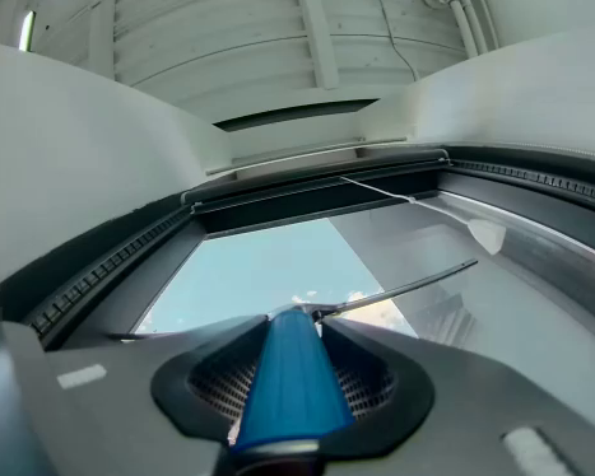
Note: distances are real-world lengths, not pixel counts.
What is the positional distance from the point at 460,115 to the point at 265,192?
1.850ft

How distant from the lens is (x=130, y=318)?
0.606 feet

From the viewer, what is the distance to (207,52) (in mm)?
970

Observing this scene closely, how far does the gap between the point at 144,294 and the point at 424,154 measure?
64.5cm

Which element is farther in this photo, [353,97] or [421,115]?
[353,97]

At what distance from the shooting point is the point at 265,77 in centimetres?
110.6

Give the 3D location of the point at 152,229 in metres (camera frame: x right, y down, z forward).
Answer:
(-0.234, -0.010, 0.267)

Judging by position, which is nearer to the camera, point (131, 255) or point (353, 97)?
point (131, 255)

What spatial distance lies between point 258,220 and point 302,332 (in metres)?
0.367

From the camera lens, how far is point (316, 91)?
101.3 cm

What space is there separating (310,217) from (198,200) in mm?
266

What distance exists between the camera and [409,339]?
0.070m

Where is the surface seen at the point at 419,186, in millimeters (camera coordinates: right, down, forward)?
(322, -131, 444)

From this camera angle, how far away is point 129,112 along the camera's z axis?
0.245 metres

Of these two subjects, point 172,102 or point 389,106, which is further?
point 172,102

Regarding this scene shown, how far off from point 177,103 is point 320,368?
1.740m

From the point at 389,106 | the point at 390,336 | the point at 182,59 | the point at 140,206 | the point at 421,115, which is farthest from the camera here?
the point at 182,59

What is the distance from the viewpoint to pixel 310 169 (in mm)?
407

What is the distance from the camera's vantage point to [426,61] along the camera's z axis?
3.570 feet

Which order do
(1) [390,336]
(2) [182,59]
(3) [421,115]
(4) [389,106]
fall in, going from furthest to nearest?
(2) [182,59]
(4) [389,106]
(3) [421,115]
(1) [390,336]

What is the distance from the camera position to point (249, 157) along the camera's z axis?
3.394 feet

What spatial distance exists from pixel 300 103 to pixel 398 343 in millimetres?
1311

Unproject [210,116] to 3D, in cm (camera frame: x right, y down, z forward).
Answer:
(-55.8, -77.3, 102.8)
